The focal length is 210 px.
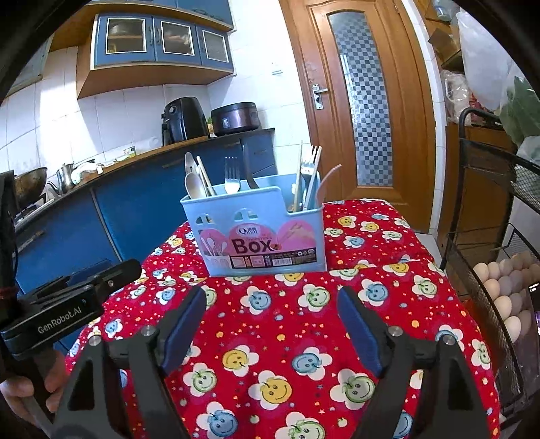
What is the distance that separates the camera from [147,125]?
3.309 feet

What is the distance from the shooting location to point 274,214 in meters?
0.25

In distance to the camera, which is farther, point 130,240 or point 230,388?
point 130,240

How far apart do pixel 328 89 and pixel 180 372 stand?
1.47 meters

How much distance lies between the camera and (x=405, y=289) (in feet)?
0.70

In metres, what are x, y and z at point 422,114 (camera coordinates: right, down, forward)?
(0.944, -0.745, 0.861)

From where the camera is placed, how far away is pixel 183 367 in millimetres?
179

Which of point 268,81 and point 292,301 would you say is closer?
point 292,301

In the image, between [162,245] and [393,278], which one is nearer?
[393,278]

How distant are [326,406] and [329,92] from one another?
1444 millimetres

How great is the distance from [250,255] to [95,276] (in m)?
0.21

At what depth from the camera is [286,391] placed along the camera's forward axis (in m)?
0.15

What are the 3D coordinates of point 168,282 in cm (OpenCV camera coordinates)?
(-18.5, 8.7, 33.5)

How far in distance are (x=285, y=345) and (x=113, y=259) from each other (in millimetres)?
643

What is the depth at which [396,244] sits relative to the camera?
1.007 feet

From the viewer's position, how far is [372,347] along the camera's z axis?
66 millimetres

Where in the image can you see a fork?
(232, 179)

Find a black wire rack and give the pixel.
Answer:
[490,270]

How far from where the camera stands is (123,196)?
552 millimetres
